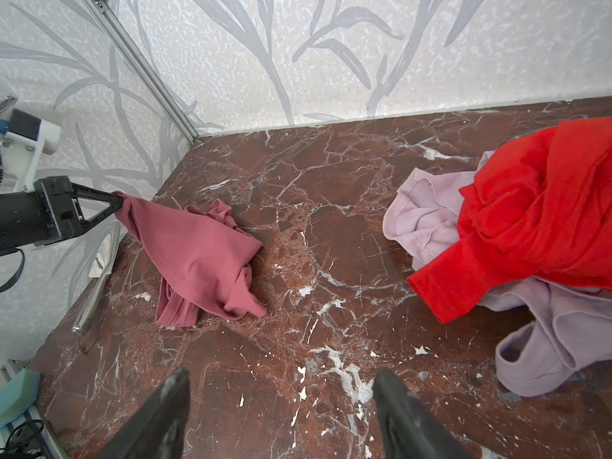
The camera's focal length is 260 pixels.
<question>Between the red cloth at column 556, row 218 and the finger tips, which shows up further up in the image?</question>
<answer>The red cloth at column 556, row 218</answer>
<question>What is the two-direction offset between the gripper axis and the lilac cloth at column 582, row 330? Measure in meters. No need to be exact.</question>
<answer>Right 0.25 meters; down 0.08 meters</answer>
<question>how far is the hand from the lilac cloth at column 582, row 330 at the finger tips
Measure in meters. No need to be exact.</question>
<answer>0.28 meters</answer>
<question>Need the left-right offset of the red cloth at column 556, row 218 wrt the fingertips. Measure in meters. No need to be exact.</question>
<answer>Right 0.23 meters</answer>
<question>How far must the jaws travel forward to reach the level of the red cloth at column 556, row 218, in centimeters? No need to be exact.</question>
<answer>13 centimeters</answer>
